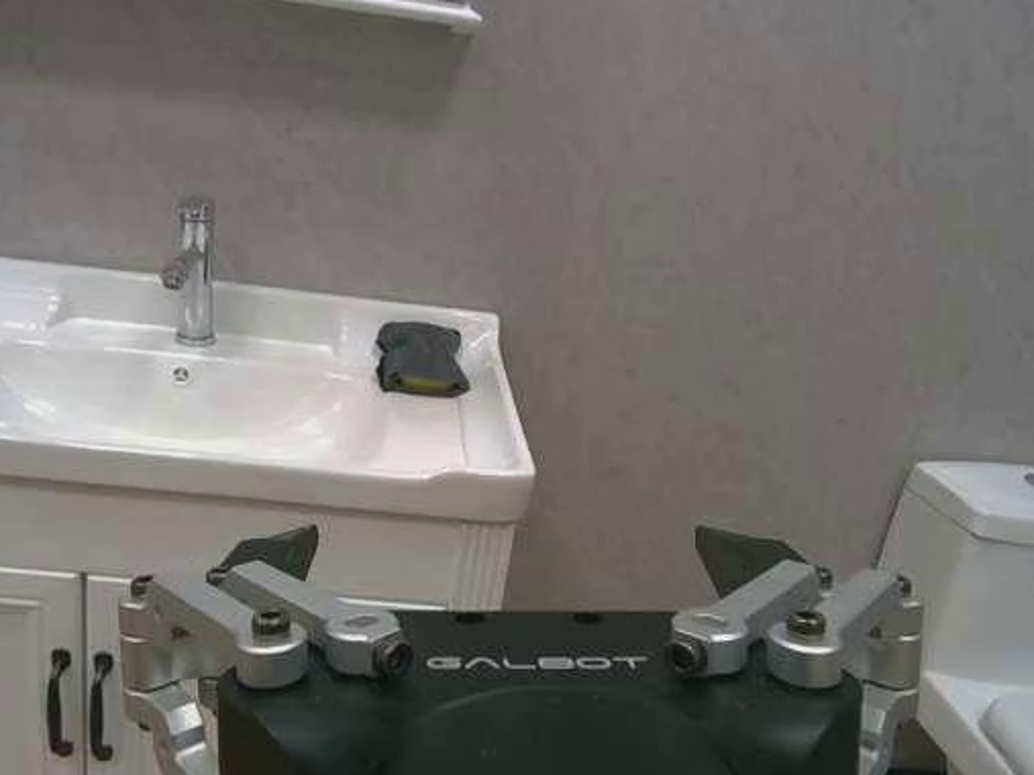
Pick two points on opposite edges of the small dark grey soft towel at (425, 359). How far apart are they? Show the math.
True span: about 8.7 cm
Edge pixels: (382, 359), (455, 359)
Span in pixels = 455 - 382 = 73 px
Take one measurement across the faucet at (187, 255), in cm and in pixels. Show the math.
True span: about 18.4 cm
Edge pixels: (186, 198), (189, 343)
Span in pixels = sqrt((189 - 186)^2 + (343 - 198)^2) = 145 px
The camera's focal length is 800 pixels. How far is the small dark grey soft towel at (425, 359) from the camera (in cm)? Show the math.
Distance from the camera = focal length * true span / span in pixels = 800 * 8.7 / 73 = 95.3 cm
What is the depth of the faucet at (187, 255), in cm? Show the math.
Distance from the camera = focal length * true span / span in pixels = 800 * 18.4 / 145 = 101.5 cm
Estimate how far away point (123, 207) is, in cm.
101.9
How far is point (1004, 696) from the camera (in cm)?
103.8
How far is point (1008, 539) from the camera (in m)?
1.025
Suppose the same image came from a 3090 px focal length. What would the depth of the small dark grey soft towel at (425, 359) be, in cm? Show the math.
Distance from the camera = focal length * true span / span in pixels = 3090 * 8.7 / 73 = 368.3 cm
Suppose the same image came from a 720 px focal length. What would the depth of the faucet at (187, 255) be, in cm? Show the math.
Distance from the camera = focal length * true span / span in pixels = 720 * 18.4 / 145 = 91.4 cm
